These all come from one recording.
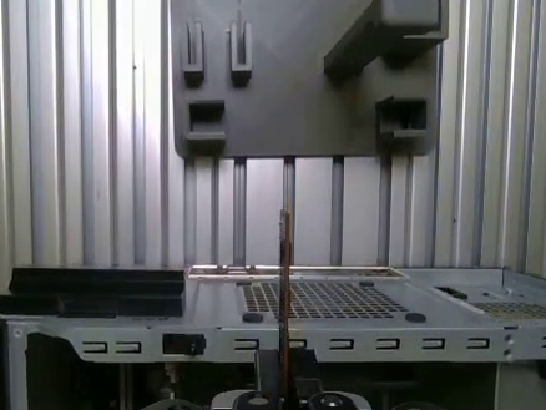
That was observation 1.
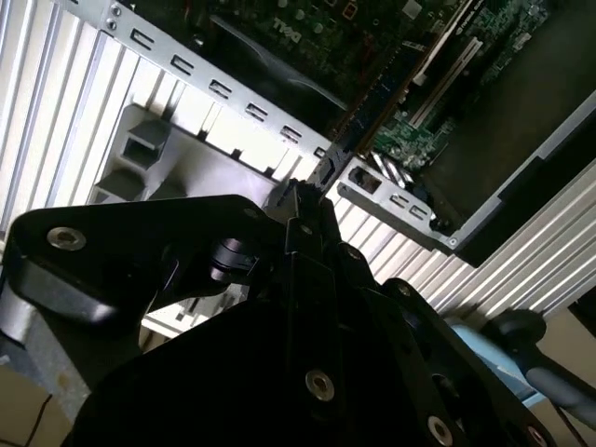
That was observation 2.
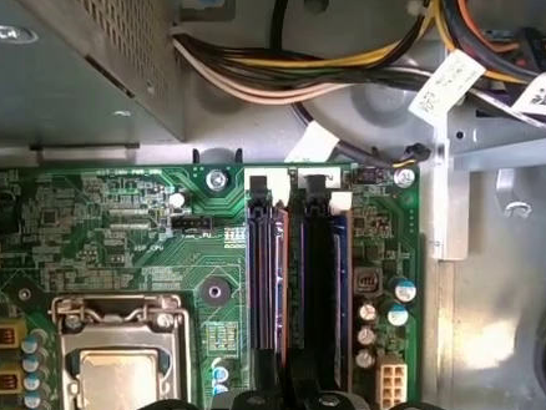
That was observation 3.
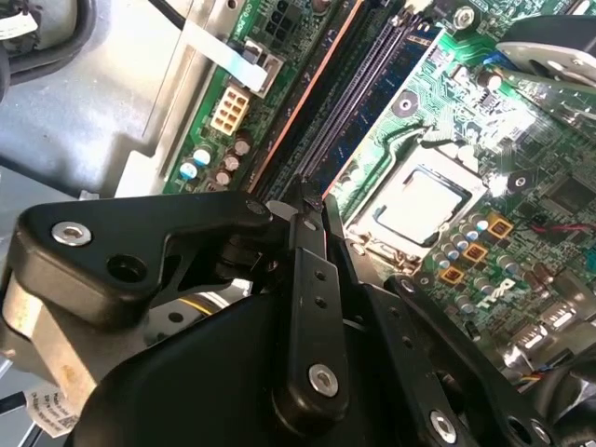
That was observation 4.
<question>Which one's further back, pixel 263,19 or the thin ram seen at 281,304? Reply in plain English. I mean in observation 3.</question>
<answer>Of pixel 263,19 and the thin ram seen at 281,304, the one farther from the camera is pixel 263,19.</answer>
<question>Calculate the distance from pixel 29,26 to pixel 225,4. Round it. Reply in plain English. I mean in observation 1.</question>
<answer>The segment joining pixel 29,26 and pixel 225,4 has a length of 15 cm.</answer>
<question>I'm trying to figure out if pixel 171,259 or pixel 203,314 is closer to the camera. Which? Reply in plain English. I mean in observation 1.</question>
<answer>Comparing pixel 171,259 and pixel 203,314, the smaller distance from the camera belongs to pixel 203,314.</answer>
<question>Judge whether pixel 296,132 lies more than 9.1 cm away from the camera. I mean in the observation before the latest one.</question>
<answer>yes</answer>
